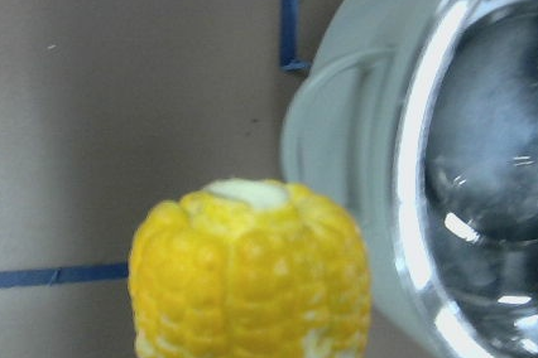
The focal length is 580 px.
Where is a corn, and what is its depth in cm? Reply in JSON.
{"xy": [250, 280], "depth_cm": 10.9}
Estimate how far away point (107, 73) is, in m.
0.339
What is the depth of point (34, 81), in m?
0.336
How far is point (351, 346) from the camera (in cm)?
12.1
